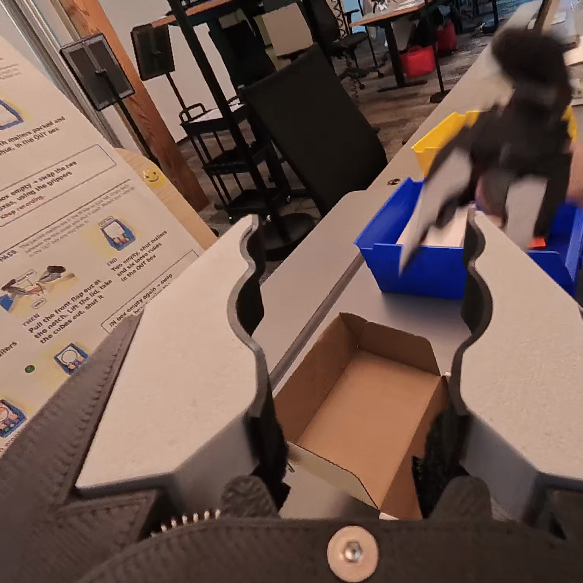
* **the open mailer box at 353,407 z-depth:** 44.4 cm
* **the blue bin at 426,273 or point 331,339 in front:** point 331,339
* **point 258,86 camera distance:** 106.6 cm
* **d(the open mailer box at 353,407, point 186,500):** 39.0 cm
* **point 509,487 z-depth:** 6.4 cm
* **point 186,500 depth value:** 7.1 cm
